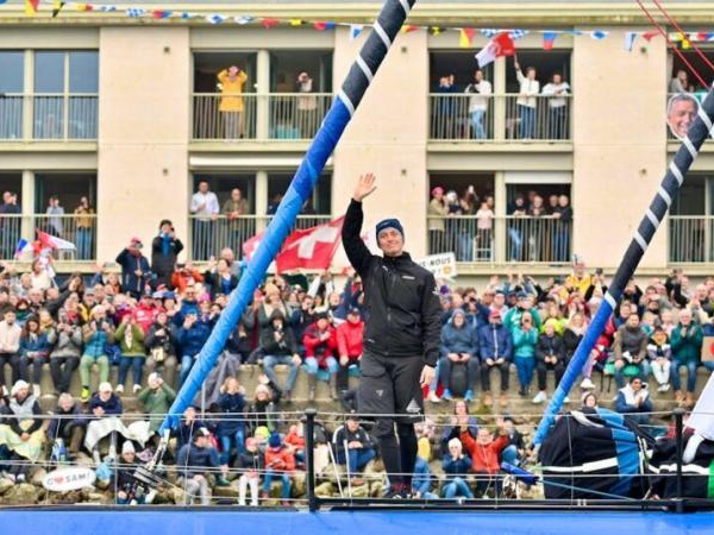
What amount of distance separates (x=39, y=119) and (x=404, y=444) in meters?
26.8

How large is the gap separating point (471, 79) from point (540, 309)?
13098 mm

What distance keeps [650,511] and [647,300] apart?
1441 centimetres

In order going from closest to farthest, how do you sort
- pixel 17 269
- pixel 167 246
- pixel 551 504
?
pixel 551 504, pixel 167 246, pixel 17 269

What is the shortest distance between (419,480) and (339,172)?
81.4ft

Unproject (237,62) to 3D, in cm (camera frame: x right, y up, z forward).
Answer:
(-247, 424, 3589)

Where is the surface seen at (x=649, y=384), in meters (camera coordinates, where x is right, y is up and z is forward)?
(3.76, -1.51, 22.38)

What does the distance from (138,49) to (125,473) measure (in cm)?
2519

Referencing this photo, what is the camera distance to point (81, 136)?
117 feet

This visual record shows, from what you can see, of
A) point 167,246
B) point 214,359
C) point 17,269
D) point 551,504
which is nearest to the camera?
point 551,504

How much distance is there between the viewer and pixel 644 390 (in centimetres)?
2097

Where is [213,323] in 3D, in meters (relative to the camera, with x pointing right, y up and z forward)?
(-1.89, -0.74, 22.86)

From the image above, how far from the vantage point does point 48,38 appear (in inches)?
1392

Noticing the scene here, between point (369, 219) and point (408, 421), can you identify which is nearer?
point (408, 421)

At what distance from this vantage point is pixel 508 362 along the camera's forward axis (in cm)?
2267

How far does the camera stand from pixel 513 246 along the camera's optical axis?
34435 millimetres

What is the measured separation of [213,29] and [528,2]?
6348mm

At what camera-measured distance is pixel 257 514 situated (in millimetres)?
9660

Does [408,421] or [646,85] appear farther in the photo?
[646,85]

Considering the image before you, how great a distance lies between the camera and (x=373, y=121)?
3450 centimetres

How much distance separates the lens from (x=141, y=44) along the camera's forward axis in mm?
34744

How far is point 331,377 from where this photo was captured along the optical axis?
886 inches

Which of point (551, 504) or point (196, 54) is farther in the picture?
point (196, 54)
